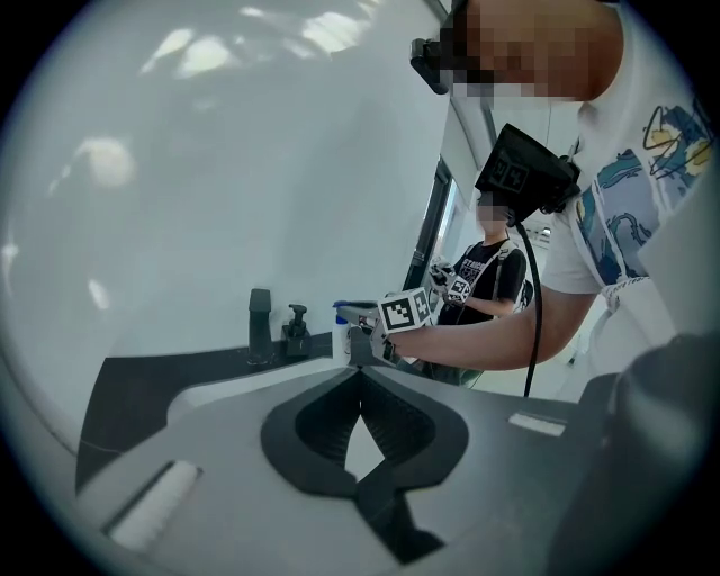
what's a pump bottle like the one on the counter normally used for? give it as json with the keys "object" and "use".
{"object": "pump bottle", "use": "dispensing liquid such as soap or lotion"}
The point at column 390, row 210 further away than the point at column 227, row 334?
Yes.
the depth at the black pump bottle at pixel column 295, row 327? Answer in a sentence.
The camera is 415 mm from the black pump bottle at pixel column 295, row 327.
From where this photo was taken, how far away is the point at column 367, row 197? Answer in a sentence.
The point at column 367, row 197 sits about 510 mm away.
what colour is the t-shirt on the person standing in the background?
the person in the background is wearing a black t-shirt.
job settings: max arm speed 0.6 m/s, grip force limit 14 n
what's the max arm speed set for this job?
0.6 m/s
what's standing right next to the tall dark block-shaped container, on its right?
a small pump bottle is standing just to the right of it.
